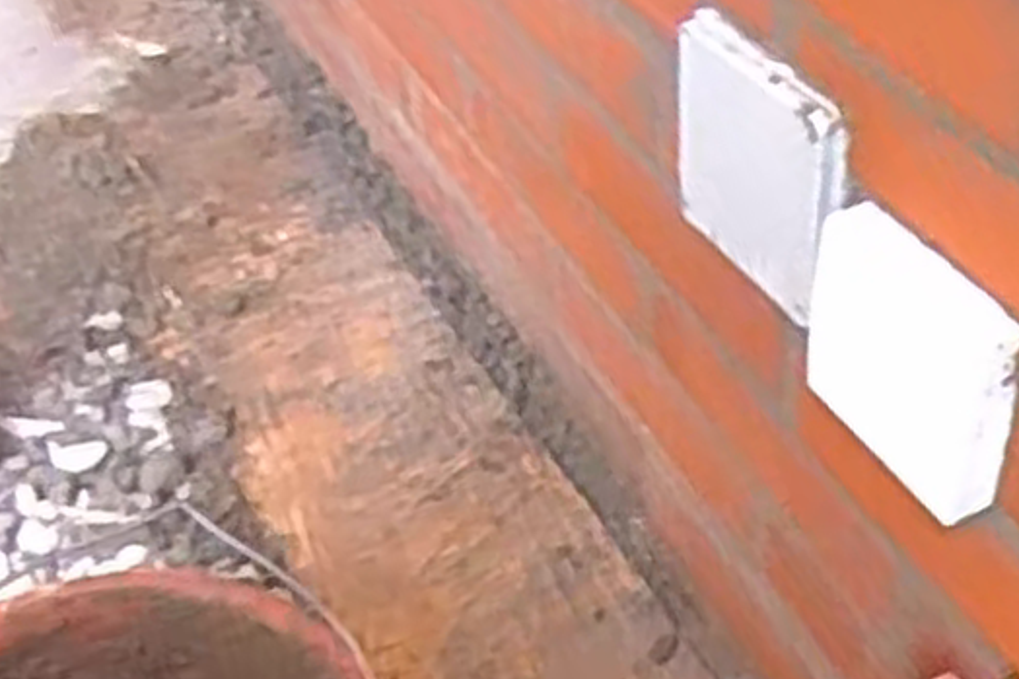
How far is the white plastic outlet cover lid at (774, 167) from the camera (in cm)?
56.8
